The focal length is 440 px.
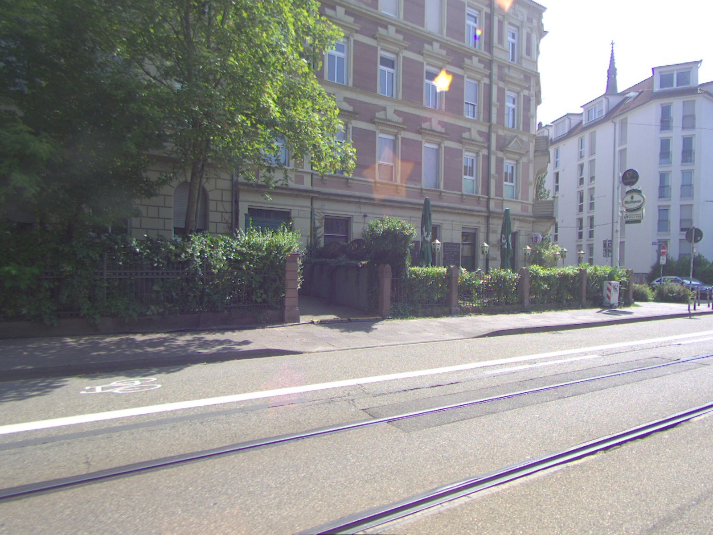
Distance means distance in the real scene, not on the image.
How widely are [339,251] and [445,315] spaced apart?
498 centimetres

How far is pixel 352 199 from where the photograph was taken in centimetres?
1883

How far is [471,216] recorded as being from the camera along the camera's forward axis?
22.6 meters

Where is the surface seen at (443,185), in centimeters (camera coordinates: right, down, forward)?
(426, -386, 2151)

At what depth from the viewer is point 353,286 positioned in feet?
44.1

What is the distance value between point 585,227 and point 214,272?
144 ft

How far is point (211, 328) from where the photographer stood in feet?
30.9

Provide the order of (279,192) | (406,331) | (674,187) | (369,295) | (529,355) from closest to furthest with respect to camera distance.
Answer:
1. (529,355)
2. (406,331)
3. (369,295)
4. (279,192)
5. (674,187)

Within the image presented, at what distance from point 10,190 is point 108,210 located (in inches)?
83.6

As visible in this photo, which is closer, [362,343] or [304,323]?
[362,343]

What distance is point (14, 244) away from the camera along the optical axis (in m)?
8.17

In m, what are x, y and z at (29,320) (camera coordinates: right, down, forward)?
(-6.20, 0.97, 8.30)

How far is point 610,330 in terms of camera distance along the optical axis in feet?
37.2

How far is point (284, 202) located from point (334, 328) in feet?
26.7

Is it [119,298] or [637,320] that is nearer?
[119,298]

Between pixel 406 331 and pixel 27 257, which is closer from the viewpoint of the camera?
pixel 27 257

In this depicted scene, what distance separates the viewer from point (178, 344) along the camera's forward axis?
773 centimetres

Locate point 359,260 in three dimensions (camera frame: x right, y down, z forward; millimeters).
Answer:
(99, -211, 13324)

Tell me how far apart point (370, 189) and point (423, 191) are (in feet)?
9.94

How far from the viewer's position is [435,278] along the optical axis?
537 inches

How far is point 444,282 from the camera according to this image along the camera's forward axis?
1385 cm

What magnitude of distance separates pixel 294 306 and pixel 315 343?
7.67ft

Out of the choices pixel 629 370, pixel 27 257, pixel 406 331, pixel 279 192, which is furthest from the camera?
pixel 279 192
